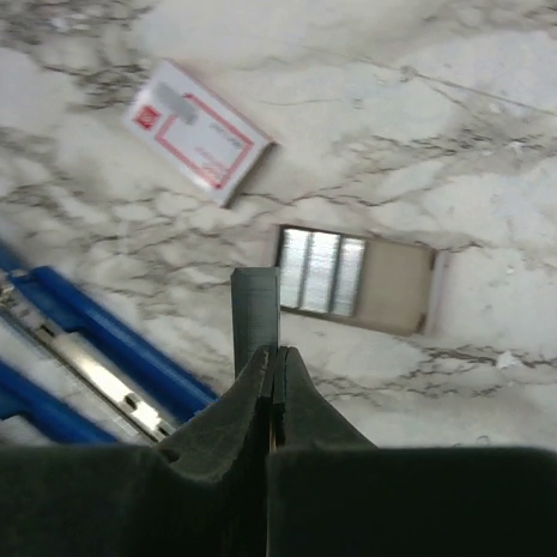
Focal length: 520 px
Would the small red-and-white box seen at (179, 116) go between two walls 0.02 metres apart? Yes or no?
No
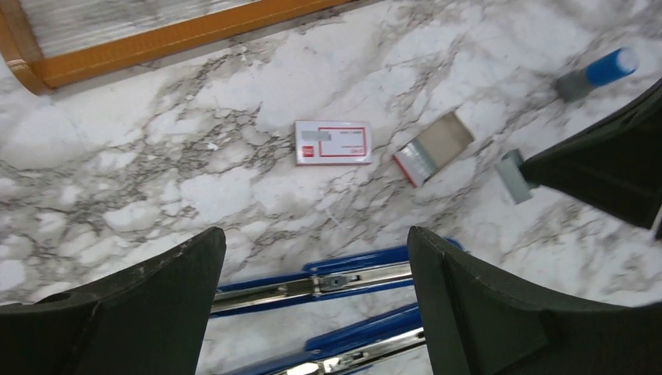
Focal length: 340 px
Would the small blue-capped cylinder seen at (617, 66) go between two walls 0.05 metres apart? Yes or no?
Yes
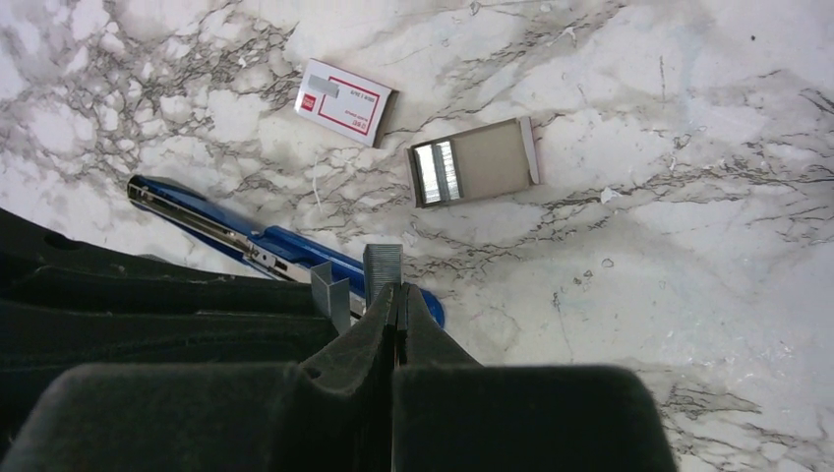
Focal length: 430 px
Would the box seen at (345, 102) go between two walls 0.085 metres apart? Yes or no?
Yes
